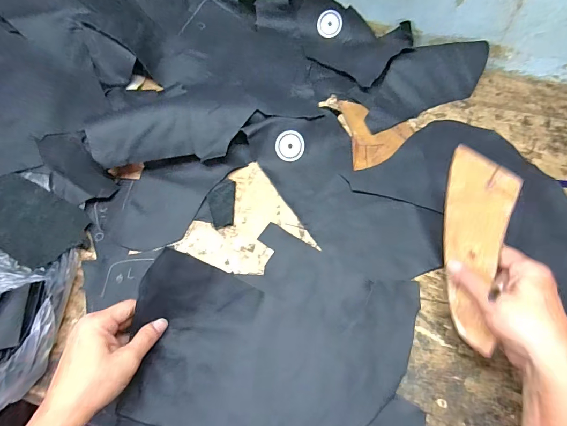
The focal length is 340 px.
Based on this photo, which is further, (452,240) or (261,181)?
(261,181)

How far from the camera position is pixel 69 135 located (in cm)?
42.7

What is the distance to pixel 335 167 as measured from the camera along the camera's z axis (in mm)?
464

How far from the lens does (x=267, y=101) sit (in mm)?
470

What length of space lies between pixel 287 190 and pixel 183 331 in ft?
0.680

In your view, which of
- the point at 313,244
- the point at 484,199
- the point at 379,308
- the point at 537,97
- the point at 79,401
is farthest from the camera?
the point at 537,97

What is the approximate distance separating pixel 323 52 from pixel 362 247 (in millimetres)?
335

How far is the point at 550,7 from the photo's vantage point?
472 millimetres

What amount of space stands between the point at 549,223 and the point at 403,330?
22.2 cm

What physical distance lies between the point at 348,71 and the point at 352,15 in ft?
0.375

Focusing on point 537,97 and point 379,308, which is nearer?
point 379,308

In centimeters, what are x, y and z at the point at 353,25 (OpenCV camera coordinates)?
(11.8, -31.3, 57.0)

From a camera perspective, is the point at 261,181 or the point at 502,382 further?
the point at 261,181

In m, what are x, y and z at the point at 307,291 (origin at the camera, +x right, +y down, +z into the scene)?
(0.027, 0.087, 0.382)

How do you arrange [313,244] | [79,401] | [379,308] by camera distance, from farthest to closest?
[313,244]
[379,308]
[79,401]

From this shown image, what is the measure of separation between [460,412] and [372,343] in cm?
10.0

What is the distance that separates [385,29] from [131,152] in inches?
17.55

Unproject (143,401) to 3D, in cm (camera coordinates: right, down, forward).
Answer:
(-13.5, 18.1, 32.8)

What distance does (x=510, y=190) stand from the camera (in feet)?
1.023

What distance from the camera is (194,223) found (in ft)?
1.392

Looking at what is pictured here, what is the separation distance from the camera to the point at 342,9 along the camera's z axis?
0.560m

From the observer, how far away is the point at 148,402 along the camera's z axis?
328mm

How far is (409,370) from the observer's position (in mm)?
349
